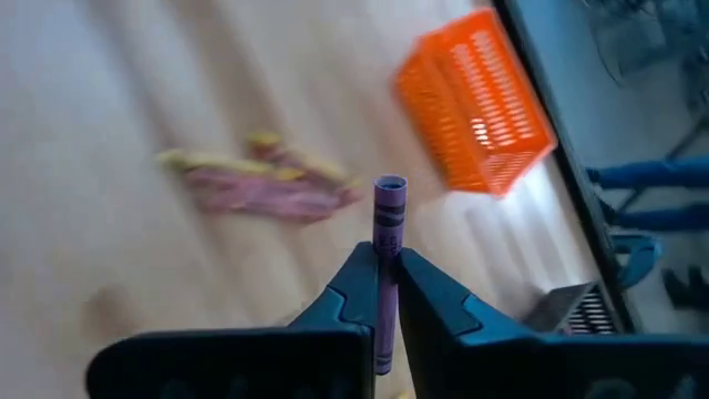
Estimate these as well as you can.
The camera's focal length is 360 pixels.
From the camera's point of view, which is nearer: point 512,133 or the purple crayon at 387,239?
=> The purple crayon at 387,239
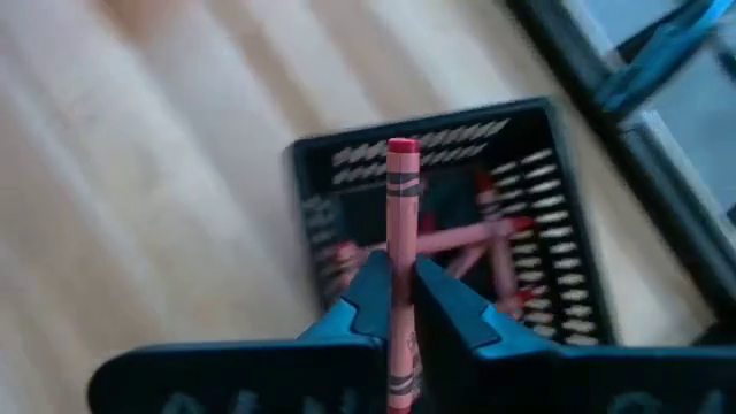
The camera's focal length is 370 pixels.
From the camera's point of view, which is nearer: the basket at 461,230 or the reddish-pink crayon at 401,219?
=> The reddish-pink crayon
